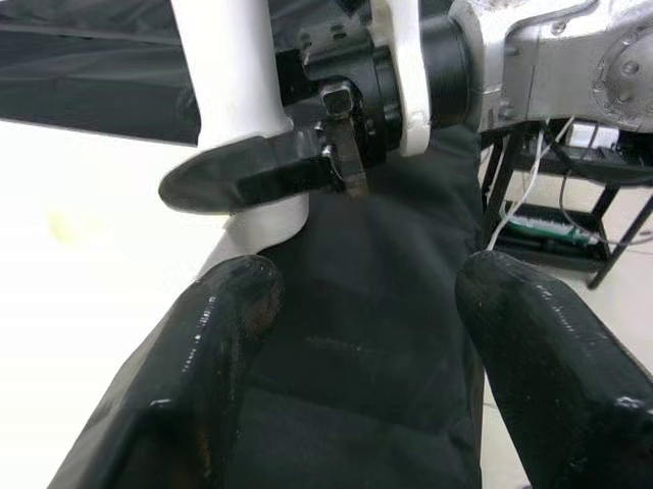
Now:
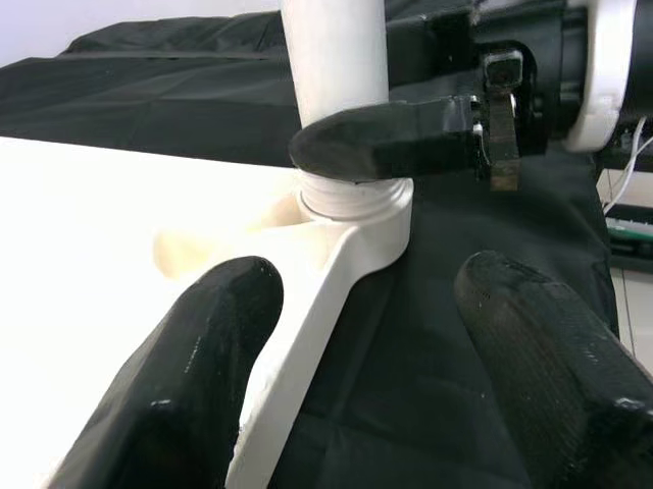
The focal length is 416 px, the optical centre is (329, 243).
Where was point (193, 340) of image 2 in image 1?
on the gripper
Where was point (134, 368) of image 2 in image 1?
on the gripper
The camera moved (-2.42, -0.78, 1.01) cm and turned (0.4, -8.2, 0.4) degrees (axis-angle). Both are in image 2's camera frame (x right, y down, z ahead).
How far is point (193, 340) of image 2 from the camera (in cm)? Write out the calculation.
Same point in image 1: it moves with the camera, so can't triangulate
Depth ~ 6.4 cm
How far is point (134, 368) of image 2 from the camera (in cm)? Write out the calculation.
Same point in image 1: it moves with the camera, so can't triangulate
Depth ~ 6.2 cm
